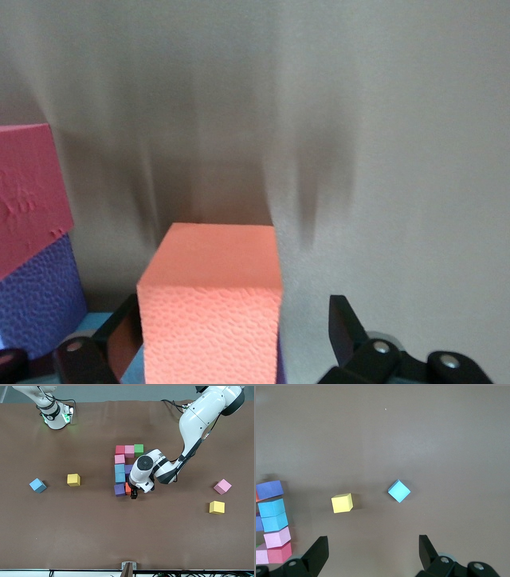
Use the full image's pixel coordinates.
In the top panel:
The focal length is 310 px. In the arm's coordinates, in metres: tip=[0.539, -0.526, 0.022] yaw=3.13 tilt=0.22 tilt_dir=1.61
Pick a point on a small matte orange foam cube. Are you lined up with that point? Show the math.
Small matte orange foam cube: pixel (212, 308)
Going straight down, the gripper lands at: (237, 312)
Gap right in the picture: about -0.007 m
Gap up in the picture: about 0.030 m
Picture right, in the arm's axes = (cos(yaw), sin(yaw)) = (cos(3.13), sin(3.13)) = (-1.000, 0.012)
Picture up, in the arm's axes = (-sin(yaw), cos(yaw)) = (-0.012, -1.000)
Move = gap right * picture right + gap up * picture up = -0.007 * (-1.000, 0.012) + 0.030 * (-0.012, -1.000) = (0.007, -0.030) m
Target = tip + move = (0.539, -0.526) + (0.007, -0.030) = (0.546, -0.556) m
Distance to move = sqrt(0.007^2 + (-0.030)^2) = 0.031 m
Lined up (within 0.02 m)? 0.031 >= 0.02, so no
